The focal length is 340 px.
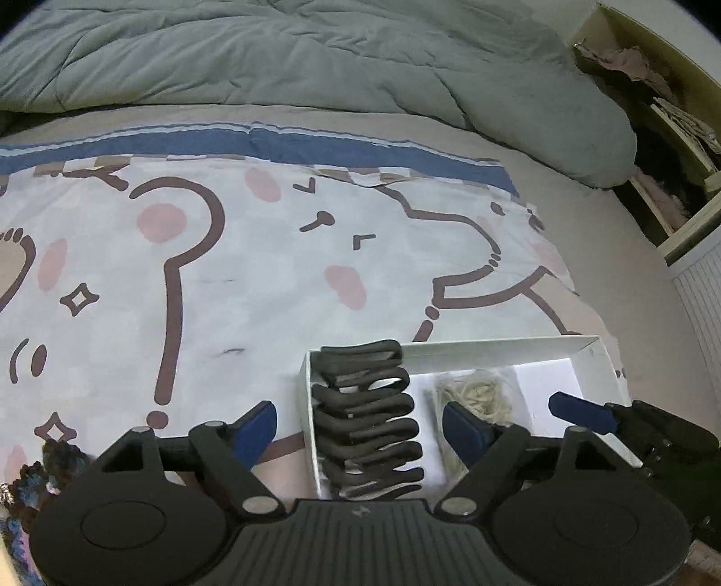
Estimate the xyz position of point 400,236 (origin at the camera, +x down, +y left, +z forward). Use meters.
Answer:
(-0.092, -0.040, 0.323)

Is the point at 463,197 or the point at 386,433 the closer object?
the point at 386,433

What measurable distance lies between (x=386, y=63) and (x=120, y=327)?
532 millimetres

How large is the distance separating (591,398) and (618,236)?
59.8cm

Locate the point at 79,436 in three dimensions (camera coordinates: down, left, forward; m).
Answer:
(0.069, 0.180, 0.152)

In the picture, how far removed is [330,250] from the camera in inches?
11.31

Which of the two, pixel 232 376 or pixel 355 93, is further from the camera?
pixel 355 93

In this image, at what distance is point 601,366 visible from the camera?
0.296 meters

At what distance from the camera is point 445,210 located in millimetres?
365

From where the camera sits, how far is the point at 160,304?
212 mm

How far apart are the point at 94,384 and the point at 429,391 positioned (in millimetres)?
245

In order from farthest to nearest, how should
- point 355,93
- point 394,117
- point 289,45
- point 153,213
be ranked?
1. point 394,117
2. point 355,93
3. point 289,45
4. point 153,213

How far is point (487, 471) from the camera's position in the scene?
0.240 feet

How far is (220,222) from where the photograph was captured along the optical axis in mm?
257

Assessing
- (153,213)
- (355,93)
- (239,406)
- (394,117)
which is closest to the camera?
(239,406)

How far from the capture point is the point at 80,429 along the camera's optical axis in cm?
15.4

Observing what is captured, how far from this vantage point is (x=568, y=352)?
320 mm

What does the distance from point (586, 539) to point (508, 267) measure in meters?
0.360

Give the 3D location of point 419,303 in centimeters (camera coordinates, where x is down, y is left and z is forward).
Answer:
(-2.3, -5.3, 29.4)

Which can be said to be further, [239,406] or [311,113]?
[311,113]

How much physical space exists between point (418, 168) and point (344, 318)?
0.844ft

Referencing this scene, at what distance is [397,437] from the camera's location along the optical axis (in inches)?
7.37

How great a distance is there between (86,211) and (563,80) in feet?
3.617
